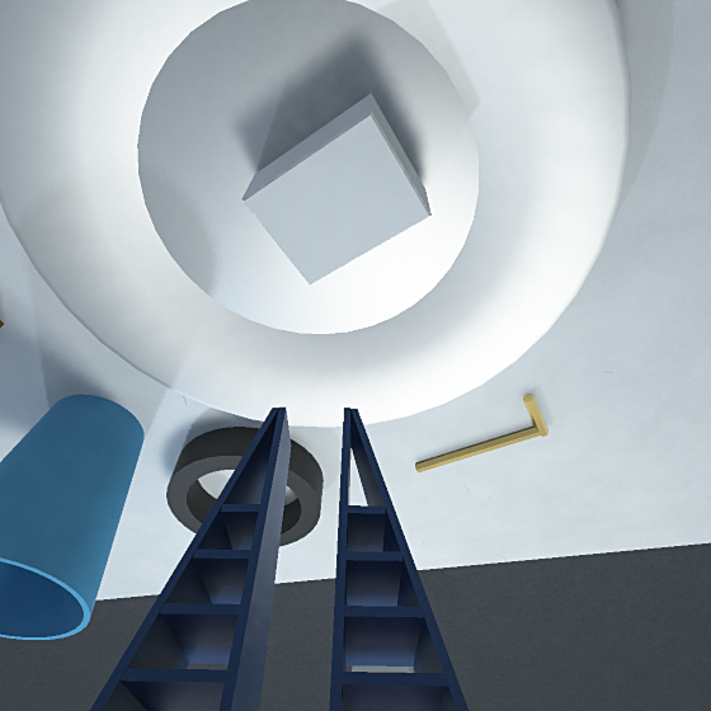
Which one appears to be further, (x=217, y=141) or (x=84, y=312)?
(x=84, y=312)

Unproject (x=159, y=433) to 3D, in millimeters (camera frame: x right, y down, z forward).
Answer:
(-128, 51, 333)

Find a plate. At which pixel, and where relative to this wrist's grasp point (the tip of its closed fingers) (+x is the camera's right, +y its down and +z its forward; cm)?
[245,85], offset (-3.4, -12.3, 8.4)

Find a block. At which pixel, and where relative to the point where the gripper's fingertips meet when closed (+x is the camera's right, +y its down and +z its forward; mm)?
[339, 192], offset (3, -79, 79)

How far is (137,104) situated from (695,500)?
1.369 feet

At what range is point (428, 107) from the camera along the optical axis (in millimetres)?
206

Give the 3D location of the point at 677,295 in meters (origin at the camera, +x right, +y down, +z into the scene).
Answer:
(0.164, -0.031, 0.261)

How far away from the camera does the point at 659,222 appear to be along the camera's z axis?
237 mm

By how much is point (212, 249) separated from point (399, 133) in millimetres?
102

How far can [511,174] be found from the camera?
21.7 centimetres

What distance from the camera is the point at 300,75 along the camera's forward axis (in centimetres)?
20.0

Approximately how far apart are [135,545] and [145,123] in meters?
0.335

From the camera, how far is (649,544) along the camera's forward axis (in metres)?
0.397

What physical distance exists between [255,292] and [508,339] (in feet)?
0.427

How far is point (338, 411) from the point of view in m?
0.292

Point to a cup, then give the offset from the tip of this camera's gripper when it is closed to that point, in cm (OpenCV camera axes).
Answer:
(62, 514), offset (-13.2, 6.0, 13.0)

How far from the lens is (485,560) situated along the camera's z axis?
41.7cm

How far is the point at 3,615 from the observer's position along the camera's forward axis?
271 millimetres

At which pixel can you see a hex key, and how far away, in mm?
(494, 442), 325 mm

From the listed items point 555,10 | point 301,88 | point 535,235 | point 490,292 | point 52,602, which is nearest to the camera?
point 555,10

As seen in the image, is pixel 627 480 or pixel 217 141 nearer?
pixel 217 141
